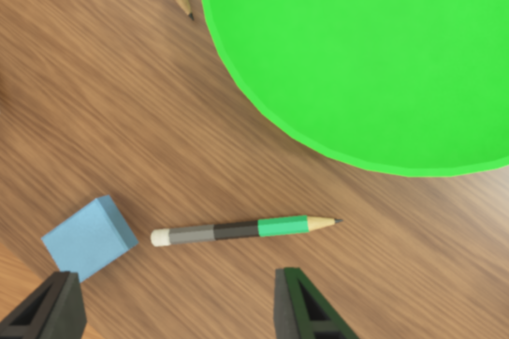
| lateral and vertical gripper move to the bowl at x=370, y=32 | right 3.4 inches, up 1.7 inches |
| the pencil at x=239, y=229 offset from gripper (L/R) | right 0.9 inches |
| finger alignment to point x=335, y=81 | right 2.7 inches, up 0.8 inches |
| gripper-frame in-plane gripper move to point x=350, y=320 | right 3.1 inches, down 3.6 inches |
| point x=350, y=320 ahead of fingertips along the approach axis | 3.0 inches |
